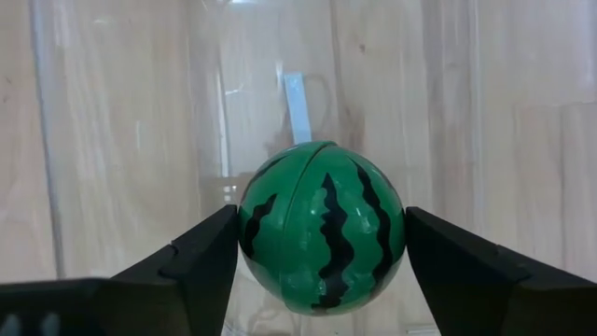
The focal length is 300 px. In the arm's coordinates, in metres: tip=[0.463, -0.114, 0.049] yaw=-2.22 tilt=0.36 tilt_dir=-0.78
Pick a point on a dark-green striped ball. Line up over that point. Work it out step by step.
Dark-green striped ball: pixel (321, 237)
Going straight down, the gripper lands at: (328, 223)
Offset right in the image ≈ -0.005 m
Offset up in the image ≈ 0.000 m
Image right, in the arm's axes = (cos(yaw), sin(yaw)) = (cos(-2.22), sin(-2.22)) = (-0.605, -0.797)
Image up, in the arm's axes = (-sin(yaw), cos(yaw)) = (0.797, -0.605)
Move = offset right × image right + offset up × image up = -0.005 × (-0.605, -0.797) + 0.000 × (0.797, -0.605) = (0.003, 0.004) m
Goal = tip + move = (0.463, -0.114) + (0.003, 0.004) = (0.466, -0.110) m
Distance to move = √(0.003² + 0.004²) = 0.005 m
Already lined up (within 0.02 m)? 0.005 < 0.02, so yes
